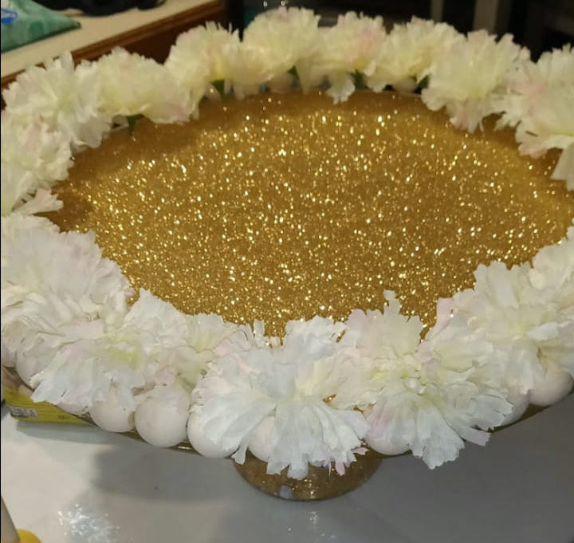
Q1. distance camera the white carnation flower at <279, 403>
A1. About 0.466 metres.

Q2. Out of the round platter at <311, 206> and the surface at <210, 1>, which is closer in?
A2. The round platter at <311, 206>.

Q3. Which has the lower depth value, the surface at <485, 222> or the surface at <112, 1>?
A3. The surface at <485, 222>.

Q4. depth from camera for the pedestal base of stand at <310, 483>
A4. About 0.607 metres.

Q5. Range to the surface at <259, 281>?
A5. About 0.565 metres.

Q6. Tell me the distance between the round platter at <311, 206> and the white carnation flower at <279, 403>.
A6. About 0.178 metres.

Q7. Tell me how far it is between the pedestal base of stand at <310, 483> and the surface at <112, 1>.
A7. About 0.342 metres.

Q8. Tell me how far it is between the surface at <485, 222> and the surface at <259, 281>.
A8. About 0.123 metres.

